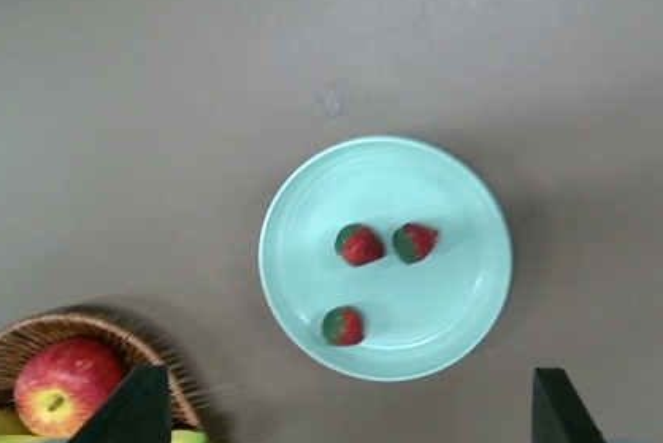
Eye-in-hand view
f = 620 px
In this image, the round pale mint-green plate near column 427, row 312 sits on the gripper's right.
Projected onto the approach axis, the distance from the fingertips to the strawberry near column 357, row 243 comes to 0.305m.
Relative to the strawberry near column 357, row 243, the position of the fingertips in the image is lower.
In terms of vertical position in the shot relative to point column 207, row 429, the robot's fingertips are further up.
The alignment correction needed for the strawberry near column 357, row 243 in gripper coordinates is 0.016m to the left and 0.037m down.
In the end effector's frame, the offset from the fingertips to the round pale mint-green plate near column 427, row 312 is 0.038m to the right, 0.099m down and 0.326m forward.
